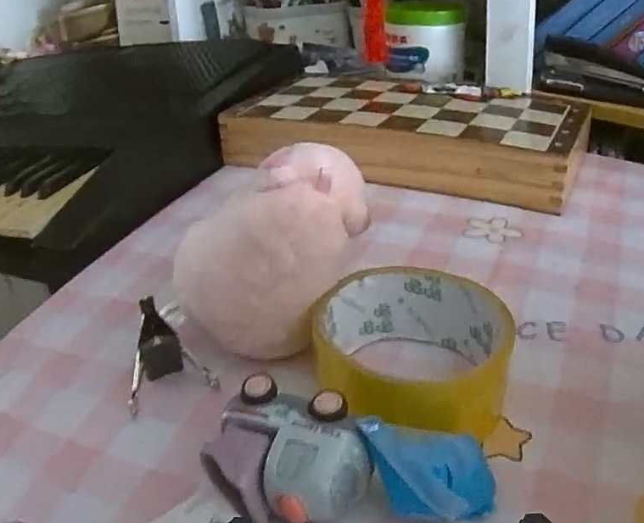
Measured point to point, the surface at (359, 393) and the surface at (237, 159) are 335 mm apart.
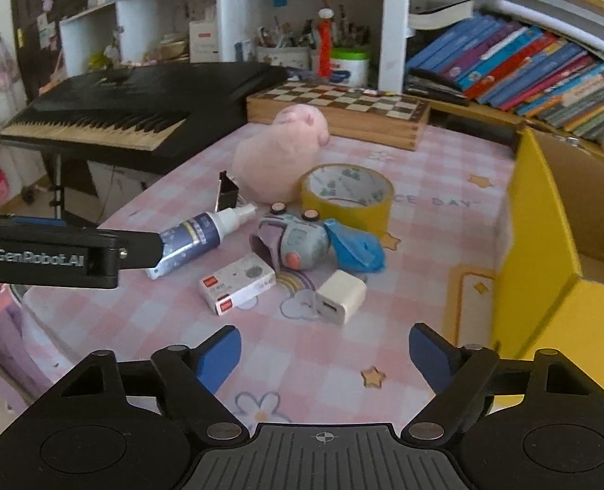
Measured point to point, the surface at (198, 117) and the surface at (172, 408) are 536 mm apart.
